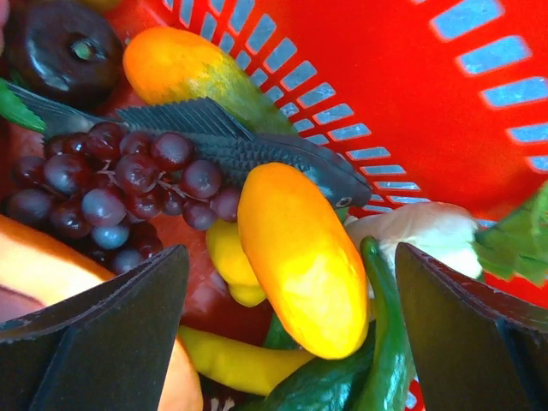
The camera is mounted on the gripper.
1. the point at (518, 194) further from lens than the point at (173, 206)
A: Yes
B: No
B
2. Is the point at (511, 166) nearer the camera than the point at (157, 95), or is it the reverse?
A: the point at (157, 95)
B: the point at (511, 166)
B
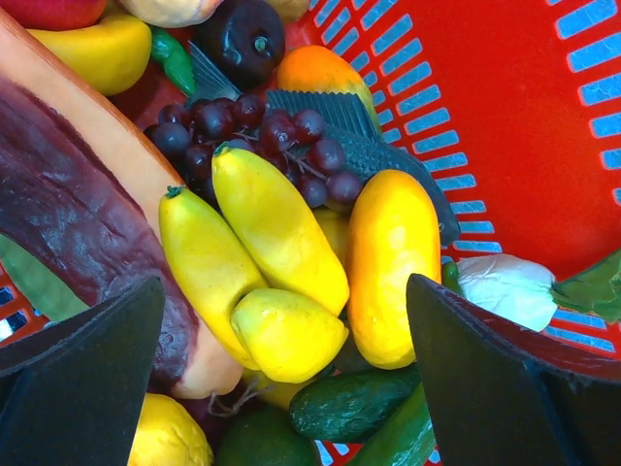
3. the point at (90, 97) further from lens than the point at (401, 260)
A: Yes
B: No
B
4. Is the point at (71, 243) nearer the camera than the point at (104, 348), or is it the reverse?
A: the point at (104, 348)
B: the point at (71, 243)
A
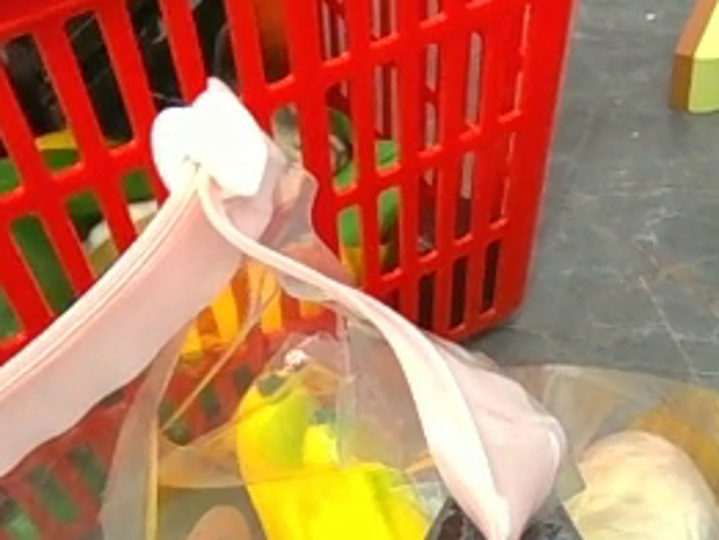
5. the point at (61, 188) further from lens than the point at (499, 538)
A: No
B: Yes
B
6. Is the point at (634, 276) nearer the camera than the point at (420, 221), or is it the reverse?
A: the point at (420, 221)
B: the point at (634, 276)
A
